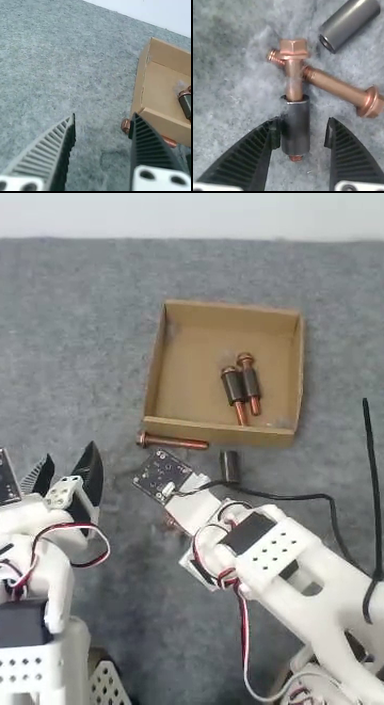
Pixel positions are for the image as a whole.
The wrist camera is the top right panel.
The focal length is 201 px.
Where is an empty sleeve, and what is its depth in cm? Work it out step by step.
Location: (348, 19)
Opposite edges: (338, 9), (358, 30)
Apparent size = sqrt((358 - 338)^2 + (30 - 9)^2) = 29 px
Actual size: about 1.7 cm
Depth = focal length * actual size / apparent size = 201 * 1.7 / 29 = 11.8 cm
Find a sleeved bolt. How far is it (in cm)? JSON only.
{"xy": [296, 136], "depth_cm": 12.3}
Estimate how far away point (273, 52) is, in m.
0.124
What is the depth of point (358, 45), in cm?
12.8
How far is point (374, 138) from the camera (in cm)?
13.4
